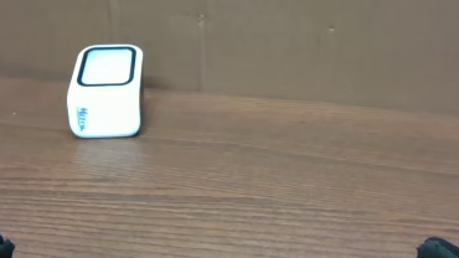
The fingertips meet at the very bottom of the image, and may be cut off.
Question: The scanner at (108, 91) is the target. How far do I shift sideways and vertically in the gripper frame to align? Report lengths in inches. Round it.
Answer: 6 in to the left / 5 in down

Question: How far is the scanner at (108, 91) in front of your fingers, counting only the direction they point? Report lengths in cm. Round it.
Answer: 39 cm

